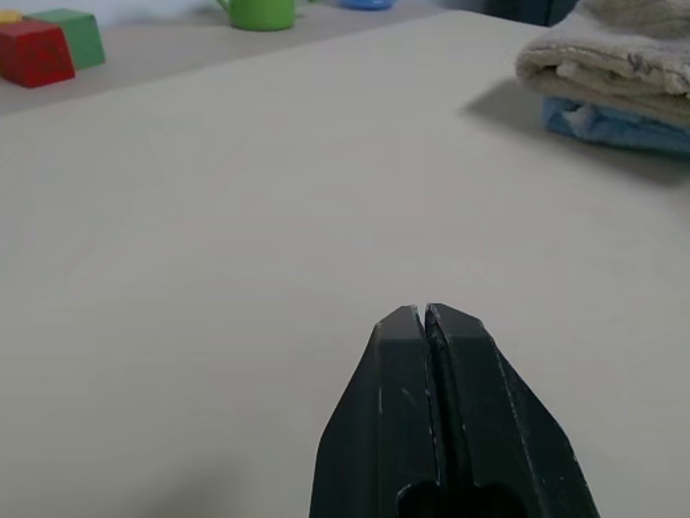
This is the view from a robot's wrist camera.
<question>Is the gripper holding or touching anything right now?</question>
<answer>No, the gripper isn't holding anything.</answer>
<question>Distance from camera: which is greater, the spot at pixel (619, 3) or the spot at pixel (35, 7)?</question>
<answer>spot at pixel (35, 7)</answer>
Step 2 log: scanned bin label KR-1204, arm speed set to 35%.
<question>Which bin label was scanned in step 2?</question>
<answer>KR-1204</answer>
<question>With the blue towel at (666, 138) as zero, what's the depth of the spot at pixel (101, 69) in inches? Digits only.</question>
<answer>5.1</answer>
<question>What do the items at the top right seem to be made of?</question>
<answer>Soft fabric</answer>
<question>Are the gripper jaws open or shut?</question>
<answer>Shut, or very nearly</answer>
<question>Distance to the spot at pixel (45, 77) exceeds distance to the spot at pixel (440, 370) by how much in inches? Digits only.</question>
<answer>13.6</answer>
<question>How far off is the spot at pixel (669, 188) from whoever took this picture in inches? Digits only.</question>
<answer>11.4</answer>
